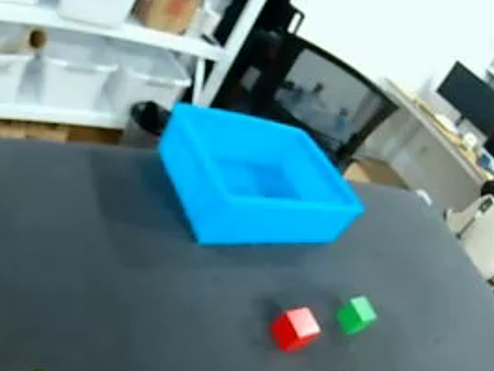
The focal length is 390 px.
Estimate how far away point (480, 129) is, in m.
2.399
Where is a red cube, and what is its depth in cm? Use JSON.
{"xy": [293, 329], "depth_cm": 34.7}
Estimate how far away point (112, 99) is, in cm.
155.7
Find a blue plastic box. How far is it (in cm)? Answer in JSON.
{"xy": [252, 179], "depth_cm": 54.2}
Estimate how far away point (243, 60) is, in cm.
150.7
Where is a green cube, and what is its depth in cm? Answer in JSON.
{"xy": [355, 316], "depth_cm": 40.3}
